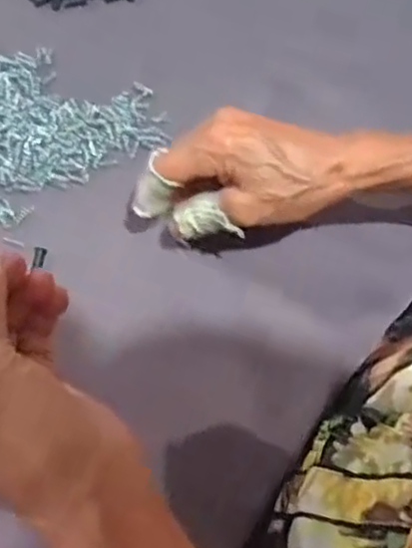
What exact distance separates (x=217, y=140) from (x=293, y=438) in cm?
17.4

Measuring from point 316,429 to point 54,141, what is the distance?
0.25 meters

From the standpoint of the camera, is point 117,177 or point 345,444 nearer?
point 345,444

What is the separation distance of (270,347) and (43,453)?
0.643 ft

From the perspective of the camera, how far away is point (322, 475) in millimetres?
335

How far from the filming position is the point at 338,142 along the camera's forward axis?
13.91 inches

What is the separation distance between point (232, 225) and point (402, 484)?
154 mm

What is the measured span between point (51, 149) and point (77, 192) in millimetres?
36

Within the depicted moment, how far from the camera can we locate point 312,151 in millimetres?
350

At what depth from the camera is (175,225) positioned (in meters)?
0.39

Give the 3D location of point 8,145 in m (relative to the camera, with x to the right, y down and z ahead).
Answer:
(-0.138, -0.090, 0.434)

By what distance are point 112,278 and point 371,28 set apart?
29.3 cm

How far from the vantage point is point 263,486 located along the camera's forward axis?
14.31 inches

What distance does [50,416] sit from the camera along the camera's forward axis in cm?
23.4

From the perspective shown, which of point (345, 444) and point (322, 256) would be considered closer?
point (345, 444)

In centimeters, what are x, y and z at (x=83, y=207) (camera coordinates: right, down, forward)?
(-8.3, -4.6, 42.6)

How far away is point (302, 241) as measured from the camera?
418 millimetres

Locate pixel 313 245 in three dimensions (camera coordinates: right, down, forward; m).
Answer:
(0.069, -0.020, 0.418)

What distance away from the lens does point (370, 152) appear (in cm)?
34.9

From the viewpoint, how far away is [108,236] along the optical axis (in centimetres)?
41.7
